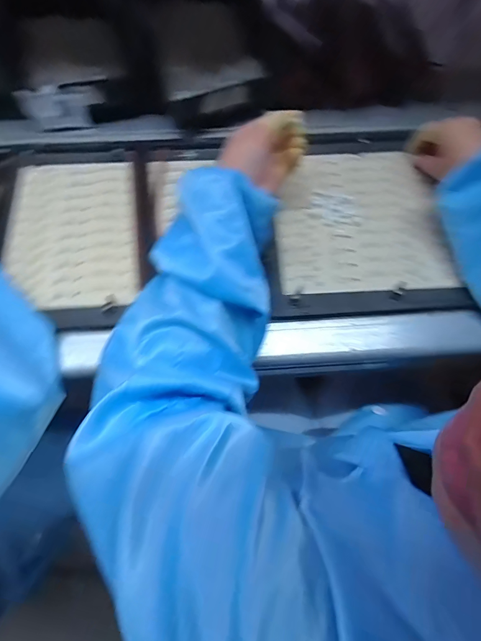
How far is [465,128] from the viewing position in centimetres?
37.7

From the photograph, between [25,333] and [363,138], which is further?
[363,138]

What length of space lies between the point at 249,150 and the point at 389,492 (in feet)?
1.07

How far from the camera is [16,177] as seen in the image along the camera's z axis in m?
0.46

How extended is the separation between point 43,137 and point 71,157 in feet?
0.14

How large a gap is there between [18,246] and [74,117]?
19.7 centimetres

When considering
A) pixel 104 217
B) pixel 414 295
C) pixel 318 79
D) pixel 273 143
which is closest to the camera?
pixel 273 143

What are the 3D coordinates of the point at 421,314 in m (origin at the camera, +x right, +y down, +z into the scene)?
(0.205, -0.007, 0.396)

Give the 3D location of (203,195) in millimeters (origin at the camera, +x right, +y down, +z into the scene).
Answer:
(-34, -115, 321)

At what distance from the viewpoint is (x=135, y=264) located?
0.43m

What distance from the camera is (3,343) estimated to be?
0.34 meters

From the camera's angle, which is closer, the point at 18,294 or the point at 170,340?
the point at 170,340

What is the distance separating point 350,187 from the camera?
46.2 cm

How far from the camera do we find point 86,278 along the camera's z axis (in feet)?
1.38

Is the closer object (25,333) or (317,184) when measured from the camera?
(25,333)

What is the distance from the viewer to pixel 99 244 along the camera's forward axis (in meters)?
0.44

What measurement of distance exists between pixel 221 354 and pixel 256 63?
39.4 centimetres

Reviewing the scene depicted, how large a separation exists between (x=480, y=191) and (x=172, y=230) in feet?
1.08

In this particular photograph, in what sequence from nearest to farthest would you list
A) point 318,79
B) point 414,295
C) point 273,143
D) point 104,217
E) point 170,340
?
point 170,340
point 273,143
point 414,295
point 104,217
point 318,79

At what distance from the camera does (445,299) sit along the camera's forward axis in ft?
1.34

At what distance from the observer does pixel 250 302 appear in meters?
0.32

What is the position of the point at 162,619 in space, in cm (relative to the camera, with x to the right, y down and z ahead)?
(-3.4, 13.2, 15.3)

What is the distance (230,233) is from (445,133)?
0.29 metres
